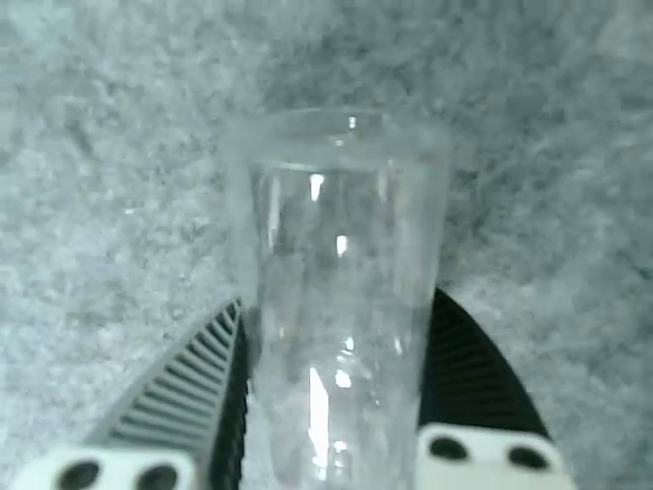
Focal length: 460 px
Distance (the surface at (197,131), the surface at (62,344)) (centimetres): 7.2
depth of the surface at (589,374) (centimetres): 14.3
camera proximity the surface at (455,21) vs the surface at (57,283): surface at (455,21)
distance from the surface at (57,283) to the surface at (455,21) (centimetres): 10.9
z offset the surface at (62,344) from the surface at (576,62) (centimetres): 3.3
